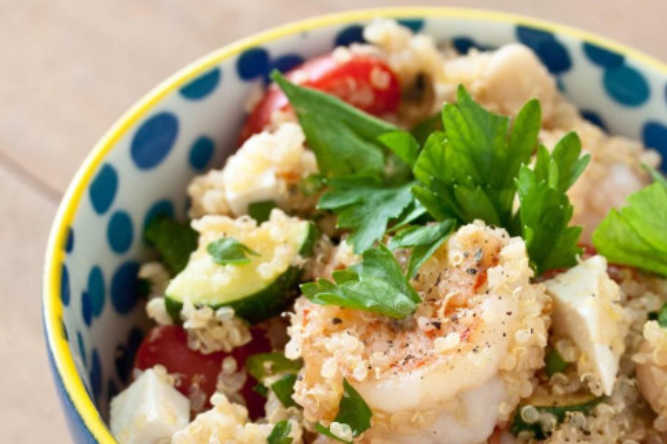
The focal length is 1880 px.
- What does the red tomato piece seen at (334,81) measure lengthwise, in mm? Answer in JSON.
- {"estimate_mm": 30}
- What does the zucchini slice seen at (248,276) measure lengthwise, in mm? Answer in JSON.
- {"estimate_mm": 31}
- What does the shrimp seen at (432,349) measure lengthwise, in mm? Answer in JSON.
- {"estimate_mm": 46}
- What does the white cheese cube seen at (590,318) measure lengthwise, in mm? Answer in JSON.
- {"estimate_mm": 23}
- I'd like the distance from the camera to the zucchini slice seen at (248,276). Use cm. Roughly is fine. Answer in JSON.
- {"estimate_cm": 35}
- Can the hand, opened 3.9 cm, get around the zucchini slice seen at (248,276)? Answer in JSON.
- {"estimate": true}
